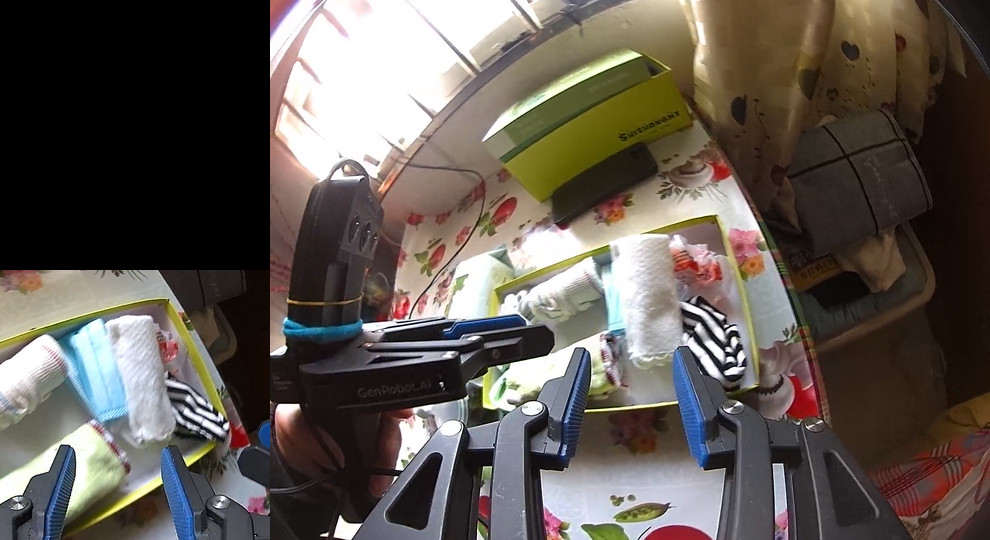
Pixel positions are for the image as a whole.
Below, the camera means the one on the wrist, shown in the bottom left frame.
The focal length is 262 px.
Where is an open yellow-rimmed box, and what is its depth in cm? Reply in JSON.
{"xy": [171, 313], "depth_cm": 25.6}
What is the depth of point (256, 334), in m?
0.849
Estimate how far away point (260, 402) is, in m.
0.963
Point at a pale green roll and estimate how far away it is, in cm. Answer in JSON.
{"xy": [93, 466], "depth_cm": 18.4}
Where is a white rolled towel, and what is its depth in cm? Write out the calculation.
Location: (143, 377)
Opposite edges: (132, 315), (152, 442)
Size in pixels = √((152 - 132)² + (442 - 315)²) = 129 px
Actual size ≈ 10.0 cm
Distance from the camera = focal length · actual size / size in pixels = 262 · 10.0 / 129 = 20.3 cm
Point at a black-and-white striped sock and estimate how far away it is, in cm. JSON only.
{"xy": [197, 413], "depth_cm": 22.4}
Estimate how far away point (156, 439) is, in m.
0.205
